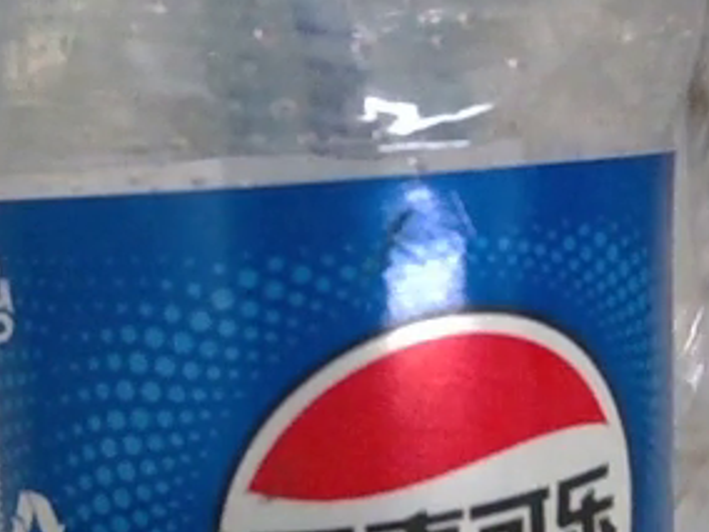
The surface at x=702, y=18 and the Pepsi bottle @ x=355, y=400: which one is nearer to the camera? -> Pretty sure it's the Pepsi bottle @ x=355, y=400.
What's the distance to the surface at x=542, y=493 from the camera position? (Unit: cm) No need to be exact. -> Estimated at 6 cm.
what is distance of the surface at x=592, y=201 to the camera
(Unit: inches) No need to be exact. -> Roughly 2 in from the viewpoint.
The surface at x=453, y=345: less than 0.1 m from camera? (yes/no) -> yes
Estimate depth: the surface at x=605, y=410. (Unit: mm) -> It's roughly 62 mm from the lens.
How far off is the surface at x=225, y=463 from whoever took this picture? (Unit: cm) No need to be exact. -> 5 cm or so.
